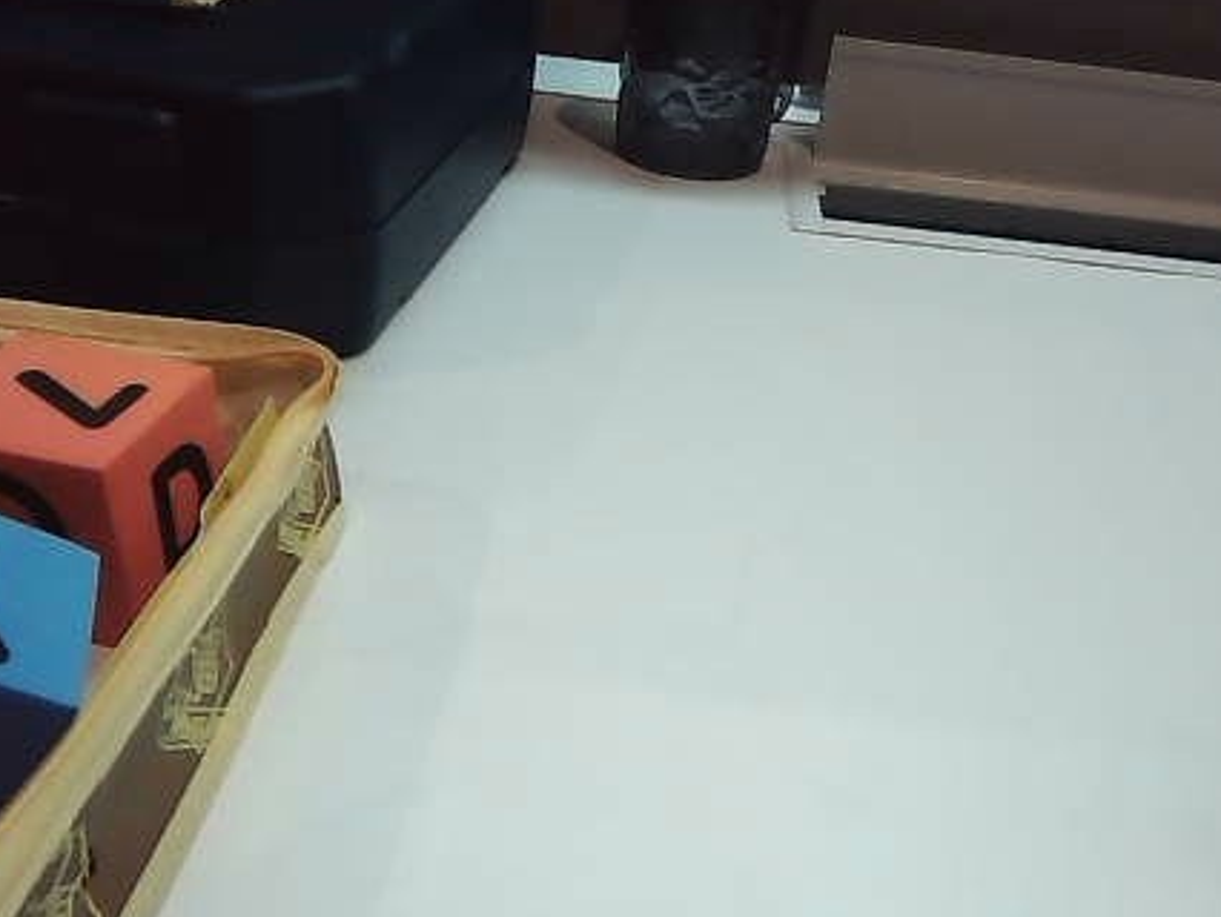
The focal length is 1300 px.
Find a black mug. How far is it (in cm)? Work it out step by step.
Pixel: (709, 24)
Endpoints: (624, 58), (787, 72)
Size in pixels = sqrt((787 - 624)**2 + (72 - 58)**2) = 164 px
True size ~ 7.7 cm
Depth = focal length * true size / size in pixels = 1300 * 7.7 / 164 = 61.0 cm
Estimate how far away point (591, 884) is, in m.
0.270
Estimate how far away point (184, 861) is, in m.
0.265
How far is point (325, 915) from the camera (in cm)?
25.8
